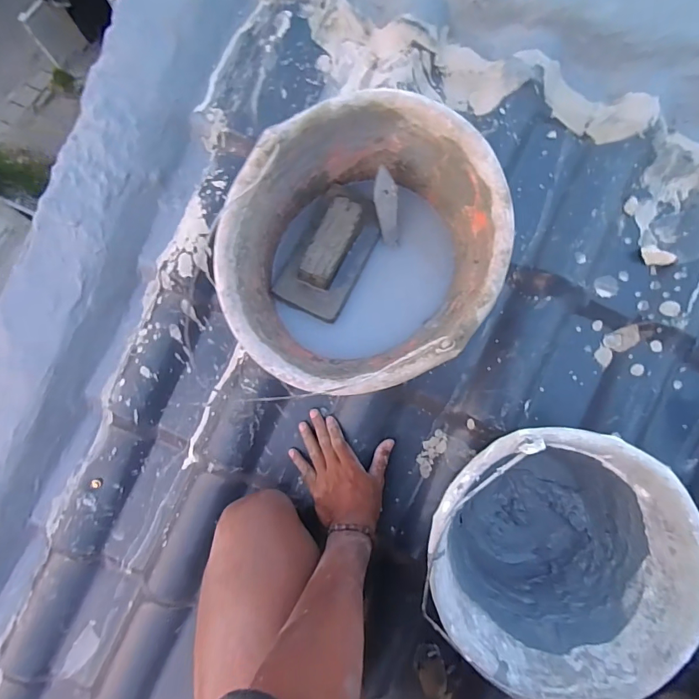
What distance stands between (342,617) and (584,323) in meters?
0.47

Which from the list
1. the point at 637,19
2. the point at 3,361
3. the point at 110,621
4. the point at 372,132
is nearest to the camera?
the point at 372,132

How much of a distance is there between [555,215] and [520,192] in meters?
0.06

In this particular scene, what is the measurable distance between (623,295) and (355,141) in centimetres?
41.7

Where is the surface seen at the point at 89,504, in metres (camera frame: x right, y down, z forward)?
(-0.382, 0.226, 0.641)

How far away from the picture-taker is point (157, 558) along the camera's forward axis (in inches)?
25.76

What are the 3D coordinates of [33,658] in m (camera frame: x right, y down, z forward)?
(-0.483, 0.471, 0.684)

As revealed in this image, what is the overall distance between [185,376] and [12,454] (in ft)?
0.84

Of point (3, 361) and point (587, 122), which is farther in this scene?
point (3, 361)

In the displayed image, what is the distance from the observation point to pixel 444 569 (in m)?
0.44

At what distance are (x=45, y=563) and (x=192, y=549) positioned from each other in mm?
228

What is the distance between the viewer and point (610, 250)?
0.55m

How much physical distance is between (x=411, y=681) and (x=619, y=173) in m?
0.78

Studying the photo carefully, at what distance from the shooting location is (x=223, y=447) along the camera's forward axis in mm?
614

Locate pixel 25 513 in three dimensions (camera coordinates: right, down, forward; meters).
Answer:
(-0.486, 0.244, 0.659)

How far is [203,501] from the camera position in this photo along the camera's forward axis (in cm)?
66.4

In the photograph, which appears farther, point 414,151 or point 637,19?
point 637,19

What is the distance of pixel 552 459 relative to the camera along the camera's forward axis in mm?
569

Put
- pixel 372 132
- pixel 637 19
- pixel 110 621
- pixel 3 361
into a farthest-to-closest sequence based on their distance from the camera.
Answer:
1. pixel 110 621
2. pixel 3 361
3. pixel 637 19
4. pixel 372 132

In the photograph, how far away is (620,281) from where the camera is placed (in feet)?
1.81

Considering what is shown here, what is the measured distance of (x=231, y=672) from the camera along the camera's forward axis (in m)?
0.47

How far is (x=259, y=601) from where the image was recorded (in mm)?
487

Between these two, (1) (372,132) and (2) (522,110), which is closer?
(1) (372,132)
